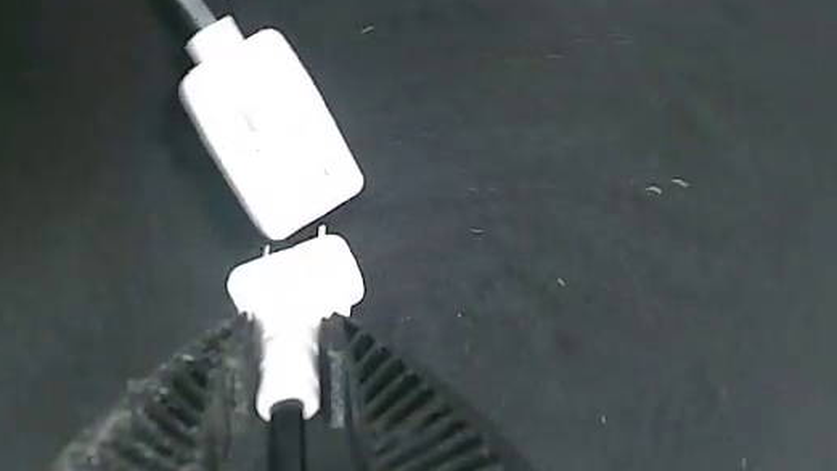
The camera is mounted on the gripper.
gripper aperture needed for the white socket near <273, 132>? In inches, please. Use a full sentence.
The real-world width of the white socket near <273, 132> is close to 1.3 in.
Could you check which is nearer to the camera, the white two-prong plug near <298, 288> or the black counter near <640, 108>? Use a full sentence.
The white two-prong plug near <298, 288> and the black counter near <640, 108> differ in depth, and the closer of them is the white two-prong plug.
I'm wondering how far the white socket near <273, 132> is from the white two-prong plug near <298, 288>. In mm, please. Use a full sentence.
Taking depth into account, the white two-prong plug near <298, 288> and the white socket near <273, 132> are 65 mm apart.
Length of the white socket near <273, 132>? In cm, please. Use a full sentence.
The object referred to as the white socket near <273, 132> is roughly 5.7 cm long.
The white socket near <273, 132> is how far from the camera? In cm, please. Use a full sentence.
In camera coordinates, the white socket near <273, 132> has a depth of 19.0 cm.
